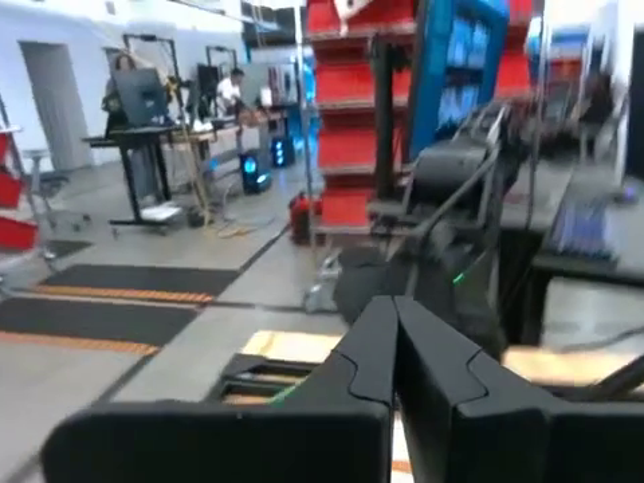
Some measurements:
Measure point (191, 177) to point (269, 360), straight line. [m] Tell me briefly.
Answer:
roughly 4.29 meters
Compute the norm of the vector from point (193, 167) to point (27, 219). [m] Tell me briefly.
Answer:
Straight line: 1.52 meters.
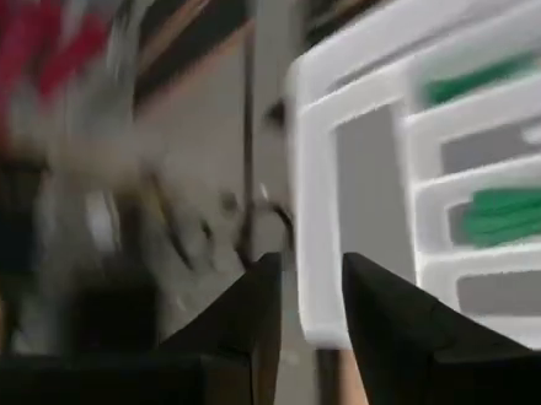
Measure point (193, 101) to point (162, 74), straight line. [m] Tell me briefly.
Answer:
roughly 0.56 meters
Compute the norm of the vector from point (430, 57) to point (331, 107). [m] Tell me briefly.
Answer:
Straight line: 0.12 meters.
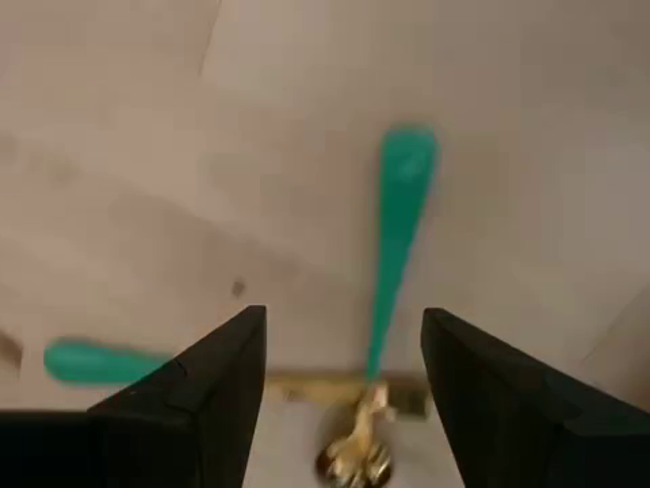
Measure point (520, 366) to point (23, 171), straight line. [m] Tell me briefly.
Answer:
roughly 0.18 meters
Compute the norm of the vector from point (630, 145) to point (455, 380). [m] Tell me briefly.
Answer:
Straight line: 0.10 meters.
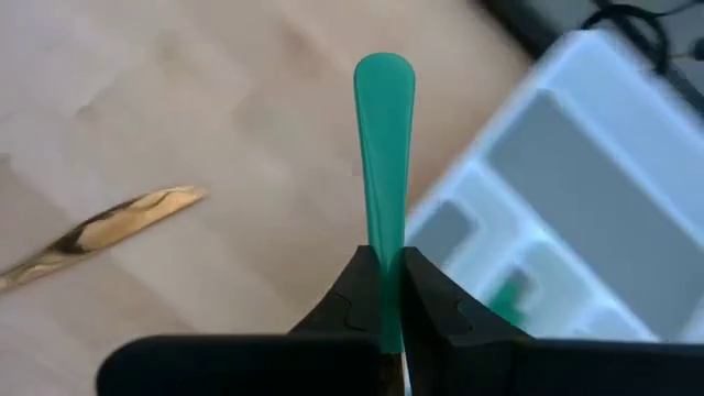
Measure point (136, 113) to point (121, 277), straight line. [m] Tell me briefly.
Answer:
roughly 0.10 meters
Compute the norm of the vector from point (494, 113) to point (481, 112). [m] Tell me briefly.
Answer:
Straight line: 0.01 meters.
